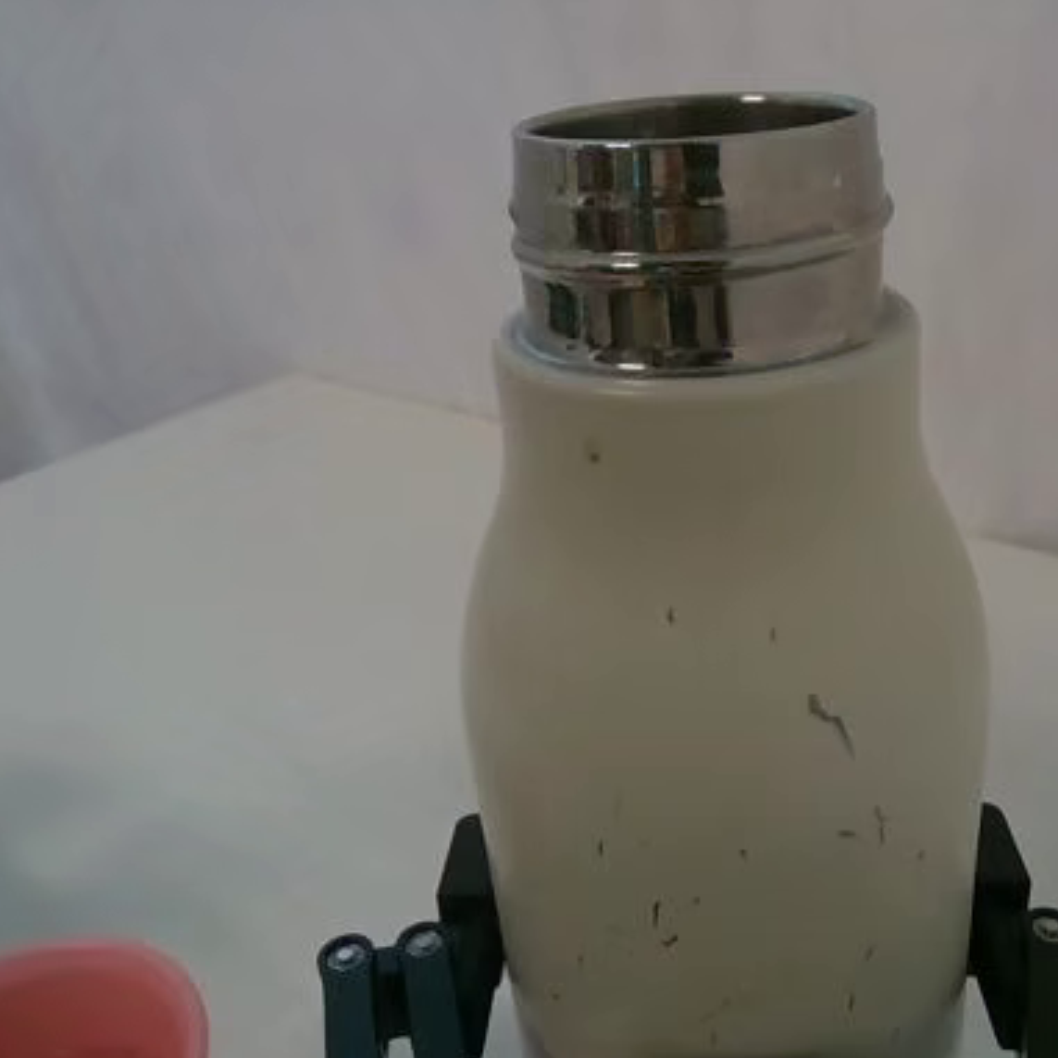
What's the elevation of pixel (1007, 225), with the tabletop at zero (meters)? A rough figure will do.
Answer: ~0.14 m
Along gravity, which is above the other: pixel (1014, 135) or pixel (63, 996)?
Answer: pixel (1014, 135)
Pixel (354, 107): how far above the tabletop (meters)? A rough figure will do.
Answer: ~0.18 m
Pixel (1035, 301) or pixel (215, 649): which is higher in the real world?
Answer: pixel (1035, 301)
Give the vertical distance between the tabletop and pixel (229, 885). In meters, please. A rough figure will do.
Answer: ~0.00 m
